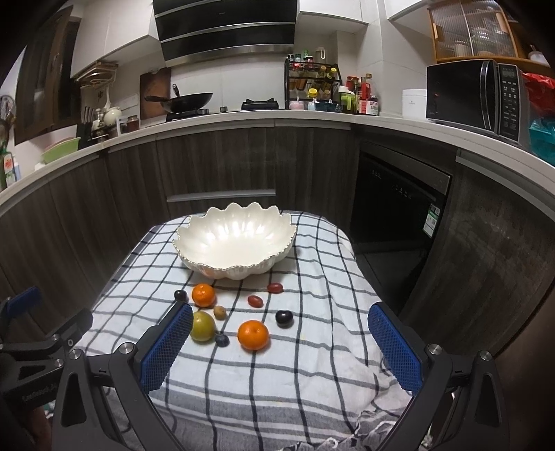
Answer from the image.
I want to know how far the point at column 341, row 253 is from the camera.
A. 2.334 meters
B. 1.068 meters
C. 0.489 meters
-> C
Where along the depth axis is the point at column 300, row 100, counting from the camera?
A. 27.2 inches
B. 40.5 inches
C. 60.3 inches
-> B
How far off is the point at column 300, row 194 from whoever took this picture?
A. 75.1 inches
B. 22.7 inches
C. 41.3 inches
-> C
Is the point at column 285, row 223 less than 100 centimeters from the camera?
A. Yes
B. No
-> A
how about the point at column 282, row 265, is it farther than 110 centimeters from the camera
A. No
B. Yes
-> A
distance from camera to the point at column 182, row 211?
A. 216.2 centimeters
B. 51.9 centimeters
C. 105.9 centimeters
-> C
